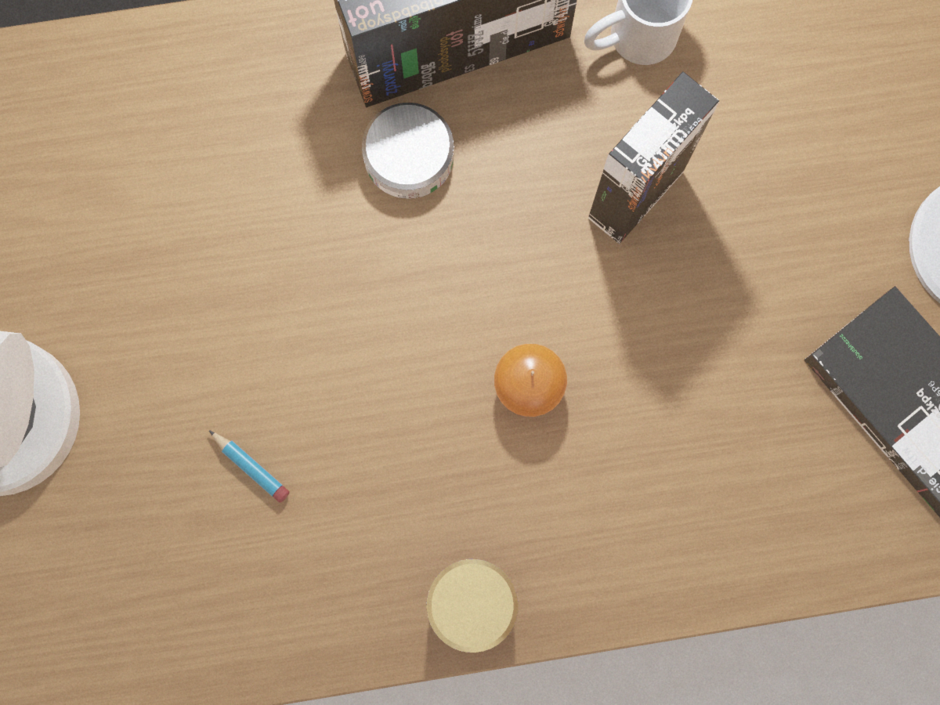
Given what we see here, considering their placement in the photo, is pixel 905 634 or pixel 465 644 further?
pixel 905 634

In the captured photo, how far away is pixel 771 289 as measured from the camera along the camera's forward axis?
1192mm

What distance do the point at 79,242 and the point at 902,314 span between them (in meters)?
0.760

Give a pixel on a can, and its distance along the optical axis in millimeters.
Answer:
[408,150], 1179 millimeters

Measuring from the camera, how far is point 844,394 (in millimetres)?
1147

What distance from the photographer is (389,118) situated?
1185 mm

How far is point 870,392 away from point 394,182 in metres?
0.469

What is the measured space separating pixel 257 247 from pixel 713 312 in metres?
0.429

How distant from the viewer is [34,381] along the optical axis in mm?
1138

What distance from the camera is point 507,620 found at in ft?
3.367

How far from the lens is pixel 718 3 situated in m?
1.245

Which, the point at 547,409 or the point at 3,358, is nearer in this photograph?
the point at 3,358

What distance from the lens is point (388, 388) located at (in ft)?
3.849

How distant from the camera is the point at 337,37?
1238 millimetres

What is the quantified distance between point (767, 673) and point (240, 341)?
3.813 feet

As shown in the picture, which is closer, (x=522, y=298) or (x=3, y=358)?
(x=3, y=358)

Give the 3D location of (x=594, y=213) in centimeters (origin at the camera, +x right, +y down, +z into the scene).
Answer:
(11.5, -12.8, 117.7)

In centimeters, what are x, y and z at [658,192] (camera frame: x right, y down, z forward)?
(17.0, -14.4, 115.4)
